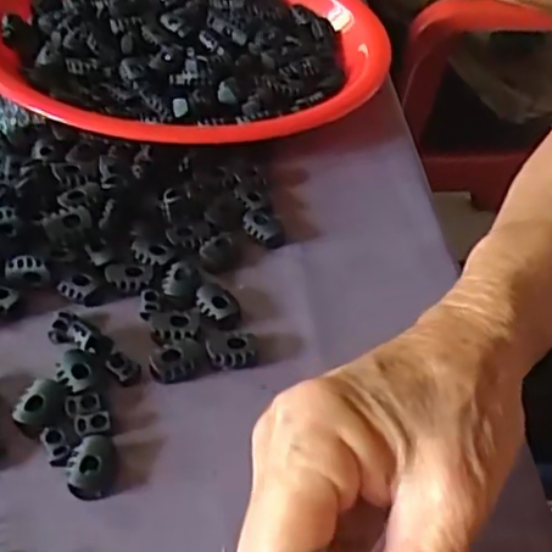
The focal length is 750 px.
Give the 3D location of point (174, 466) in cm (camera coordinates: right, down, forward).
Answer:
(-3.8, 7.1, 28.2)

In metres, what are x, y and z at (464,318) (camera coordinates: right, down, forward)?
(0.059, 0.013, 0.235)

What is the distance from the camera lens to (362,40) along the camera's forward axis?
0.495 meters

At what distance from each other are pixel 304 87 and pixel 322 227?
103 mm

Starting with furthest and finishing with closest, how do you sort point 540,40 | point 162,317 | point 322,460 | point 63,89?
point 540,40
point 63,89
point 162,317
point 322,460

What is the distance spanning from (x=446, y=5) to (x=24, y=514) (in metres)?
0.500

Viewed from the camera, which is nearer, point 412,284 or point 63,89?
point 412,284

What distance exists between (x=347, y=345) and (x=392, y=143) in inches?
6.23

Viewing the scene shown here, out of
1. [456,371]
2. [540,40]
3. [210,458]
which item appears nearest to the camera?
[456,371]

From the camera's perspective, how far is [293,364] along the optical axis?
1.054 feet

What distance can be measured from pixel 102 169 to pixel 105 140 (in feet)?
0.120

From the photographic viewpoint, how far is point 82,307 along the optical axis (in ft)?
1.092

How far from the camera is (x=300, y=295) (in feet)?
1.166

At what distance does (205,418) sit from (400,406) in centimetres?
11.4

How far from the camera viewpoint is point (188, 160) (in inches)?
15.66

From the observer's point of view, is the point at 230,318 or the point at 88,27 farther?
the point at 88,27

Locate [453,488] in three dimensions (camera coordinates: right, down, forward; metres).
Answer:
(0.047, 0.056, 0.198)

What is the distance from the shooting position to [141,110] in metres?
0.427

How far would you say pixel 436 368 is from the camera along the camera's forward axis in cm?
21.5

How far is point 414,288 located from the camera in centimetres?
36.0

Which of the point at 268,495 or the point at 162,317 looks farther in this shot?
the point at 162,317

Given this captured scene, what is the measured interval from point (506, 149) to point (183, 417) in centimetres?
54.9

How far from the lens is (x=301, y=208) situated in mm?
395
